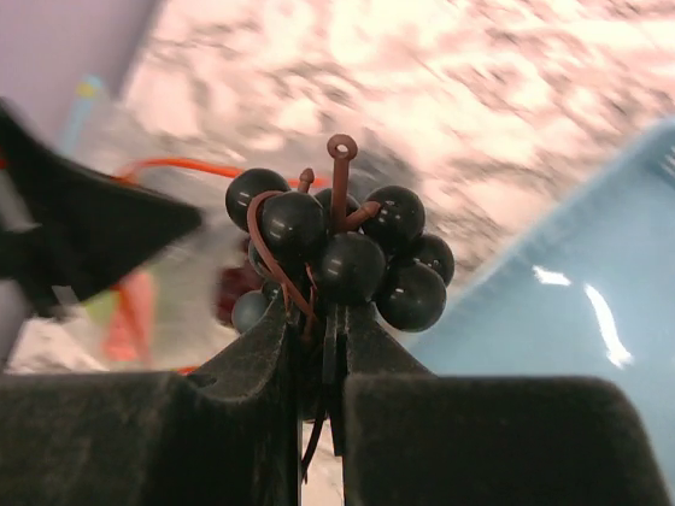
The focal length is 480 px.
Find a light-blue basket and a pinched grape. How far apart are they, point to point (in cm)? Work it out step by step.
Light-blue basket: pixel (610, 292), depth ≈ 36.1 cm
Pinched grape: pixel (411, 295), depth ≈ 13.5 cm
Difference across the image ≈ 18.8 cm
Depth difference = 36.1 - 13.5 = 22.6 cm
Straight-line distance = √(difference across the image² + depth difference²) = √(18.8² + 22.6²) = 29.4 cm
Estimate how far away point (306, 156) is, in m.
0.490
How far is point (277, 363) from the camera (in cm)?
8.3
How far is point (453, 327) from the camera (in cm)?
40.5
